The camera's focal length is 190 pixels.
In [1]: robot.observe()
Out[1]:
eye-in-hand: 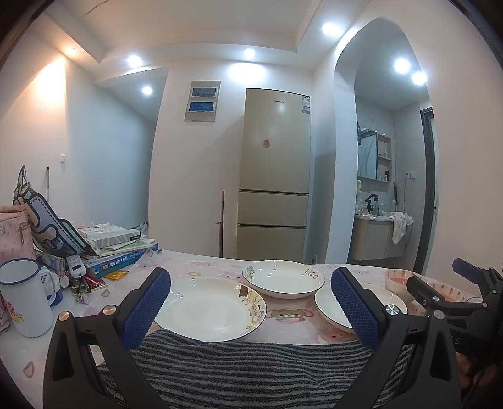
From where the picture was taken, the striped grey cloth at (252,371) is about 0.14 m away.
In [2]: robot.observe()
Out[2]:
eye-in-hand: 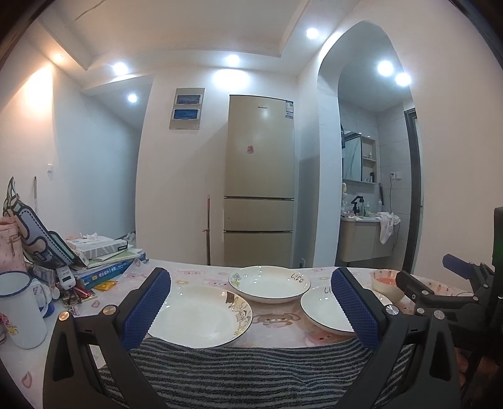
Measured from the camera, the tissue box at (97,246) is 0.42 m away.
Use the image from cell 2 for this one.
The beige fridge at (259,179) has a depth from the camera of 1.38 m.
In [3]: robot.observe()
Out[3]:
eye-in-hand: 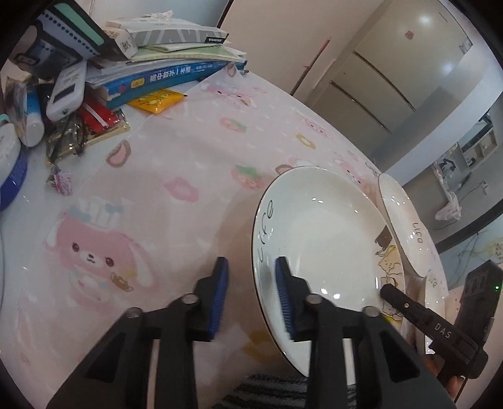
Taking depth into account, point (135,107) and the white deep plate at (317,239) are 0.24 m apart.
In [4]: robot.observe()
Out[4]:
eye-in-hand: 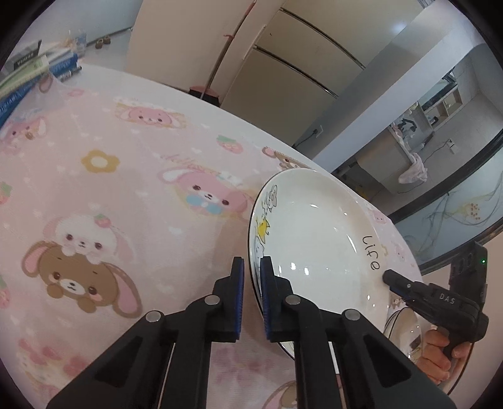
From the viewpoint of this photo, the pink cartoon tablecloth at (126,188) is 0.12 m away.
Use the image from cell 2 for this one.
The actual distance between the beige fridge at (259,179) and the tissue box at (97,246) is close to 1.13 m.
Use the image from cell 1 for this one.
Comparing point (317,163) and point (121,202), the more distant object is point (121,202).
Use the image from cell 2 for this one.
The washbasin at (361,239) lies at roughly 1.62 m from the camera.
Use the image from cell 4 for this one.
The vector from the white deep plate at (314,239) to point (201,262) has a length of 0.12 m.
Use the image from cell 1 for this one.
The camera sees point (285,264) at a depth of 0.54 m.
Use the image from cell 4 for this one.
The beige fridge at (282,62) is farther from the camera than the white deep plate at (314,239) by 0.51 m.
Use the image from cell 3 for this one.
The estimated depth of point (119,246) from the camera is 0.10 m.
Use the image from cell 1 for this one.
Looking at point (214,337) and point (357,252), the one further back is point (357,252).
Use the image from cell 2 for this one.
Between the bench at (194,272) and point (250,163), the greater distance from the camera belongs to point (250,163).
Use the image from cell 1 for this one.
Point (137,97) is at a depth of 2.32 m.
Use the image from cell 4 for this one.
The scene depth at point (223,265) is 0.14 m.
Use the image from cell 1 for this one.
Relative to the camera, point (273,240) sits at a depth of 1.40 m.
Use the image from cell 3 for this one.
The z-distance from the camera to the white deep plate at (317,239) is 0.17 m.
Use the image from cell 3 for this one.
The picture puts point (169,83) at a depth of 0.19 m.
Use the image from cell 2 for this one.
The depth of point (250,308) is 0.32 m.
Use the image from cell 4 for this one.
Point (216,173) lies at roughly 0.17 m from the camera.
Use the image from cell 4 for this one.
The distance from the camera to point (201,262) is 0.13 m.
